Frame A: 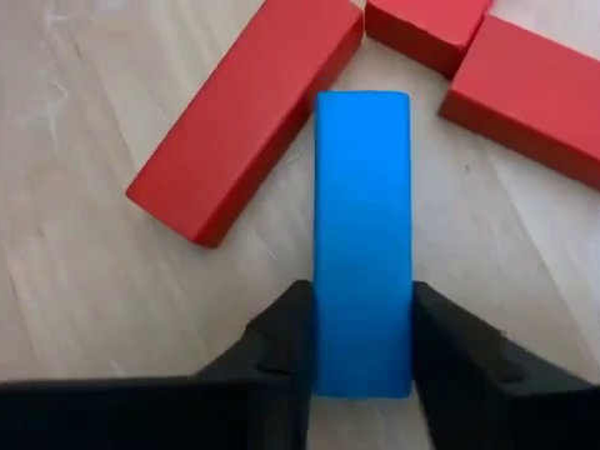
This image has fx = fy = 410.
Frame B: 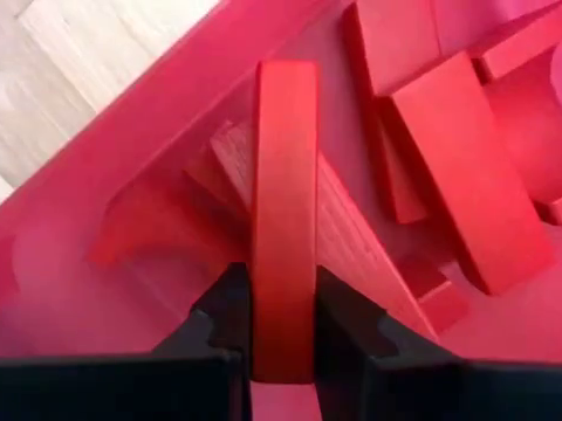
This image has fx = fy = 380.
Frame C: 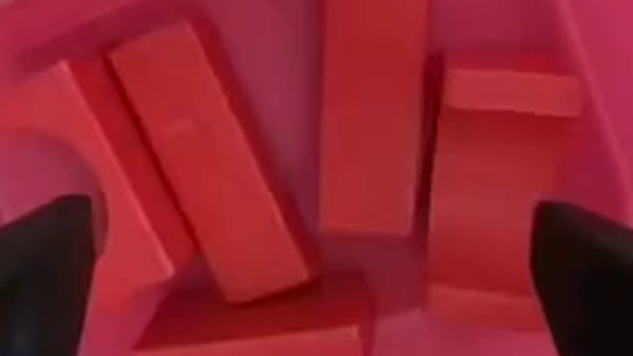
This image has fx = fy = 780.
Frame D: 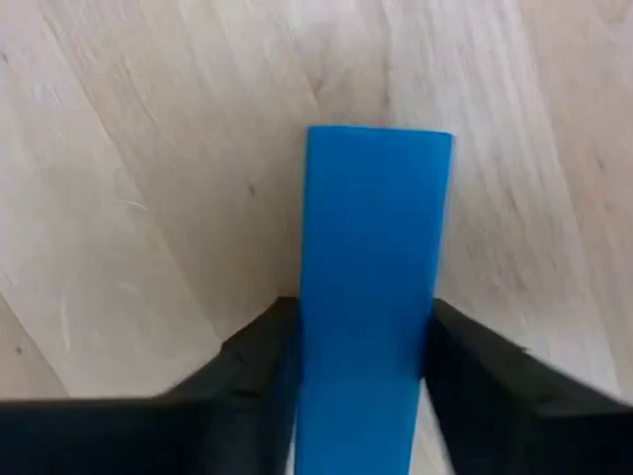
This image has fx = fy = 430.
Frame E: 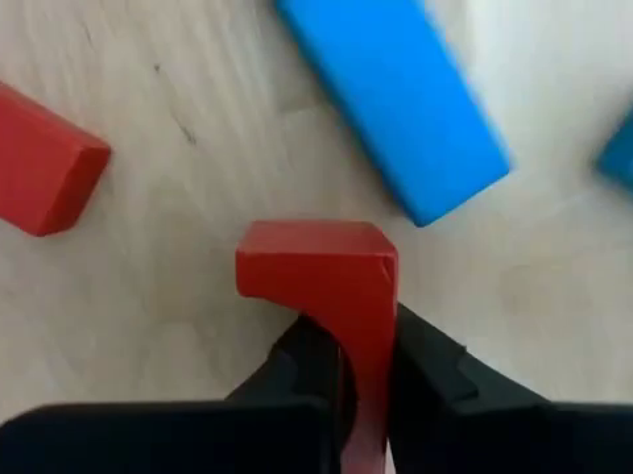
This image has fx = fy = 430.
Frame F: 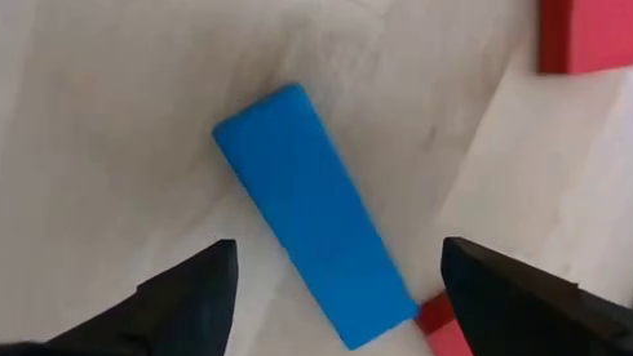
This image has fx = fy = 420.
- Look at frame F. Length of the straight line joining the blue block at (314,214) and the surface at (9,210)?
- Approximately 91 millimetres
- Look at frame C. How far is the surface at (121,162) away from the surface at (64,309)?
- Approximately 103 millimetres
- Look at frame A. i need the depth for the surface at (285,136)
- Approximately 105 millimetres
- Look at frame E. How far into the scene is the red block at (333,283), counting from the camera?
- Approximately 76 millimetres
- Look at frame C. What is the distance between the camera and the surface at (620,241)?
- Approximately 94 millimetres
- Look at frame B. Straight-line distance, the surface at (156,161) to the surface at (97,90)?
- Approximately 35 millimetres
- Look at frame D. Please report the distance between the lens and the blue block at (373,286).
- Approximately 91 millimetres
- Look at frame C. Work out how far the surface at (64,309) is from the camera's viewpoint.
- Approximately 88 millimetres
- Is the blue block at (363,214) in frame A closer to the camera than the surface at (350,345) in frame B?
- No
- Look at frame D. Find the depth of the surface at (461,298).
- Approximately 102 millimetres
